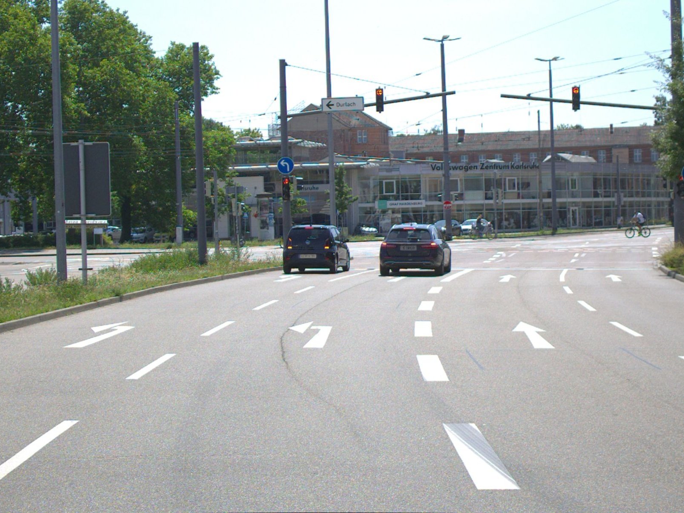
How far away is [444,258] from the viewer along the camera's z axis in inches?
1640

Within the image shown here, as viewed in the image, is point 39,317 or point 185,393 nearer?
point 185,393

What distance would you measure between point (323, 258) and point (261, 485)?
114 ft

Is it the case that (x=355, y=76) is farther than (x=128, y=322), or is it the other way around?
(x=355, y=76)

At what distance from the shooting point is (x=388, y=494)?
8.49m

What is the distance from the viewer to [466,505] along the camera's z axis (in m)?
8.07

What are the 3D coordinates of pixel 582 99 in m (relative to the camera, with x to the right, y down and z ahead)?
(8.42, -5.47, 51.44)

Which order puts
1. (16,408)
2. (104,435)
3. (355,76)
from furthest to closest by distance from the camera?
(355,76) > (16,408) > (104,435)

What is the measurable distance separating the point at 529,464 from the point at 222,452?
2089mm

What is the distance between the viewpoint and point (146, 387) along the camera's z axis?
13.9 meters

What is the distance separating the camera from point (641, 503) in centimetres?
822

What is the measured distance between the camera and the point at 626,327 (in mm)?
22438

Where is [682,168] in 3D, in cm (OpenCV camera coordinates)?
(991, -255, 4284)

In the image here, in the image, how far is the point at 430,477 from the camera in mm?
8938

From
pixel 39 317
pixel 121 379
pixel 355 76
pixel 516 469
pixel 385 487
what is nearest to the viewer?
pixel 385 487

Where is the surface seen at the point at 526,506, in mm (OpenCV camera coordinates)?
(1020, 1376, 8137)

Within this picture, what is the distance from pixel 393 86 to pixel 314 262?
1007 cm

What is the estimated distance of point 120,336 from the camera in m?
20.5

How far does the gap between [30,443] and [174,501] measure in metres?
2.55

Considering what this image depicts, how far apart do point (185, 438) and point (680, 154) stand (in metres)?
34.9

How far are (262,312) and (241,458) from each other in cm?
1610

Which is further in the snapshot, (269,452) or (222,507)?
(269,452)

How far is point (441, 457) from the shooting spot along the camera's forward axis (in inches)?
391
